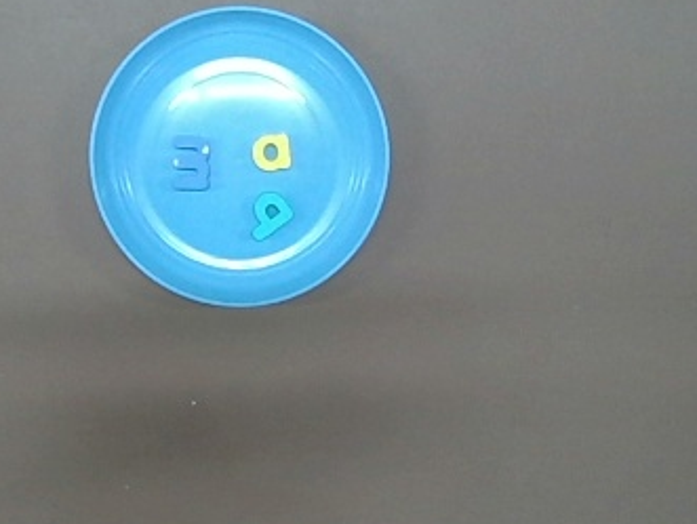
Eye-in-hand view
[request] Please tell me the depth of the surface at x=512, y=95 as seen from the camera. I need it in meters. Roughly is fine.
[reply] Close to 0.58 m.
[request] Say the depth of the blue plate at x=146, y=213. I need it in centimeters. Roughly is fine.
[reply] Roughly 54 cm.
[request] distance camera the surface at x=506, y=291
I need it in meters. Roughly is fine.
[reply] 0.60 m.
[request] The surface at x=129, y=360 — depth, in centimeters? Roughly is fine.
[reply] It's roughly 57 cm from the lens.
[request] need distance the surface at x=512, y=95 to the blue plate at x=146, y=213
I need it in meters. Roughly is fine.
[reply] About 0.26 m apart.
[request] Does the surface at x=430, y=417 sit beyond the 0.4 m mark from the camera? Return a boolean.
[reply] True
